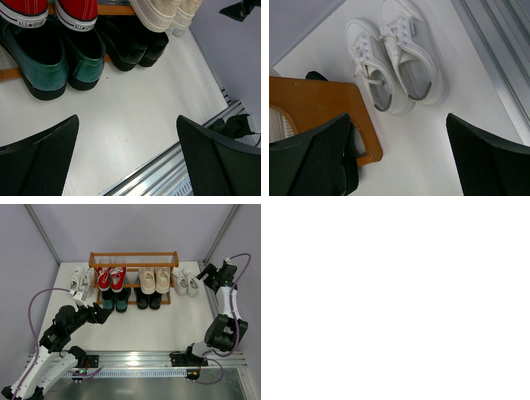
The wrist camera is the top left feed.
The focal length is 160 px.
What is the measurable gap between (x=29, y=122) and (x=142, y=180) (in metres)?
0.300

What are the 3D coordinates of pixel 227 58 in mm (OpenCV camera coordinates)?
(459, -191, 751)

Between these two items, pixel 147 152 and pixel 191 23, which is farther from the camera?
pixel 191 23

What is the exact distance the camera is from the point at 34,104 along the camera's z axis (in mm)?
343

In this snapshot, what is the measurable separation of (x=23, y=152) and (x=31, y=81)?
0.250 m

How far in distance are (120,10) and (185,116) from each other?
393 millimetres

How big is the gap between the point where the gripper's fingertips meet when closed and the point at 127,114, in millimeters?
298

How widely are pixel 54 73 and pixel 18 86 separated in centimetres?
13.5

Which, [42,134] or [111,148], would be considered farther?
[111,148]

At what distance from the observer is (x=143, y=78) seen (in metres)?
0.515

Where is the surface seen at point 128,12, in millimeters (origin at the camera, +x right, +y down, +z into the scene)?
(-6, -188, 345)

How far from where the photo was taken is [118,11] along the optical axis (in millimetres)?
331

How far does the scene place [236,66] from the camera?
73.4cm

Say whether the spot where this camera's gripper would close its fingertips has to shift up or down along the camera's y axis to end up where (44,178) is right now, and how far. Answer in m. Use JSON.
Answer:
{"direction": "down", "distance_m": 0.027}

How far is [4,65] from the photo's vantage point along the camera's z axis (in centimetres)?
33.4

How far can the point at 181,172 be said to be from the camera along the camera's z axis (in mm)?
476

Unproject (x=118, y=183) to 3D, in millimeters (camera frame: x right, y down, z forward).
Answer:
(-30, 200, 378)

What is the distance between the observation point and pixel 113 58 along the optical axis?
437mm

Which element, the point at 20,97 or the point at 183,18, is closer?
the point at 20,97

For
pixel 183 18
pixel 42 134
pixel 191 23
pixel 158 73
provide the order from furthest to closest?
1. pixel 191 23
2. pixel 158 73
3. pixel 183 18
4. pixel 42 134

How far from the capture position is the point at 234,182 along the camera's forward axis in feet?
0.229

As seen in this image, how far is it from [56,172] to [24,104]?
293mm

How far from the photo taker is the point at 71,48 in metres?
0.299

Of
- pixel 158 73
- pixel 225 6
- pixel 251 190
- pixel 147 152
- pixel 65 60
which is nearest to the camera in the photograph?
pixel 251 190

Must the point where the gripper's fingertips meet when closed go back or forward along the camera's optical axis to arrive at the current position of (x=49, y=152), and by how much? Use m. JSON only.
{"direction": "back", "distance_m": 0.054}

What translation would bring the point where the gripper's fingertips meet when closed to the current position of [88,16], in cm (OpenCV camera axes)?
(-6.1, -14.4, 9.4)

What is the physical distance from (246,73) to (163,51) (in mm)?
500
